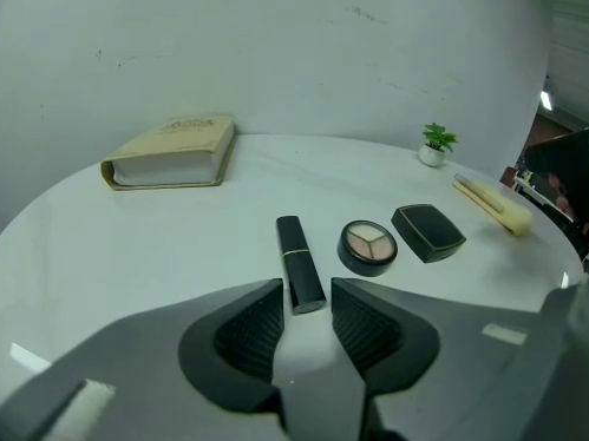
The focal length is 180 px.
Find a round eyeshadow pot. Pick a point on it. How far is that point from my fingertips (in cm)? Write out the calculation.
Where the fingertips would meet: pixel (321, 277), depth: about 11.0 cm
Round eyeshadow pot: pixel (367, 249), depth: about 13.6 cm
Forward = object depth - fingertip depth = 13.6 - 11.0 = 2.6 cm
Right of the fingertips: about 3.9 cm
Down from the fingertips: about -1.0 cm
Distance = sqrt(forward^2 + right^2 + down^2) = sqrt(2.6^2 + 3.9^2 + (-1.0)^2) = 4.8 cm
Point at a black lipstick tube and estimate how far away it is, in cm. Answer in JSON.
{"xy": [307, 295], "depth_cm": 9.8}
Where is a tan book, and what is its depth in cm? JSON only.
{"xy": [187, 152], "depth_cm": 17.6}
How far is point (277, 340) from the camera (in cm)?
8.4
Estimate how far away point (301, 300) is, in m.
0.10
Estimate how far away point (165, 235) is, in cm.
13.5
